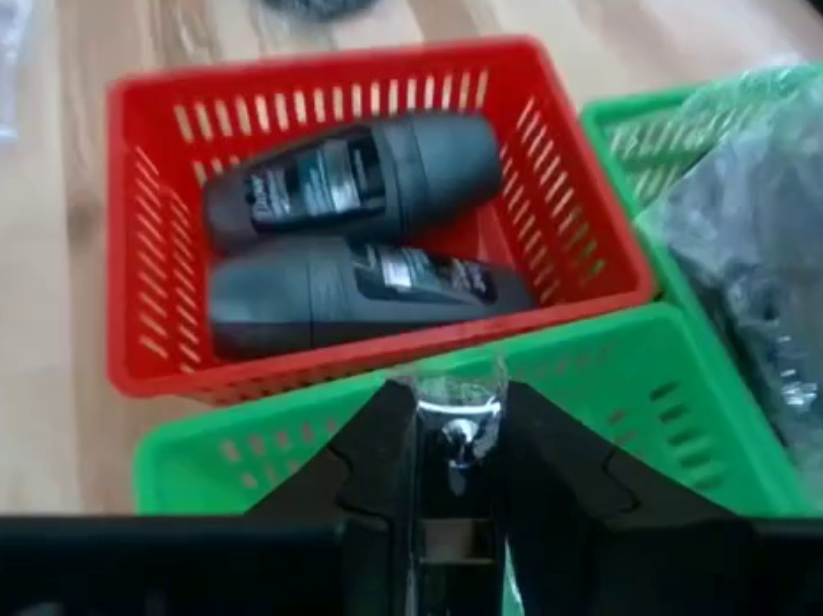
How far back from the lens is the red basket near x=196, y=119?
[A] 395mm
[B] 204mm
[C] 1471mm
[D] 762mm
B
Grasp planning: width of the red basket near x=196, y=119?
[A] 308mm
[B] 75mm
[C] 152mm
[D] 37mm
C
